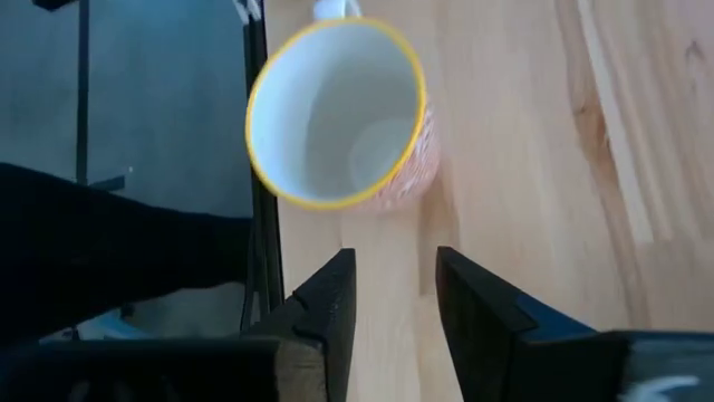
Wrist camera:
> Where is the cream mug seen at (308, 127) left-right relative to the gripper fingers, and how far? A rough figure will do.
I'd say 39 millimeters to the left.
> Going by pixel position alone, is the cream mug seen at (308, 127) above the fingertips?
Yes.
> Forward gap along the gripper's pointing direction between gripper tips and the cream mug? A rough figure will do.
89 millimeters forward.
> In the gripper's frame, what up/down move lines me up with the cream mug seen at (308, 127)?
The gripper should go 26 millimeters up.
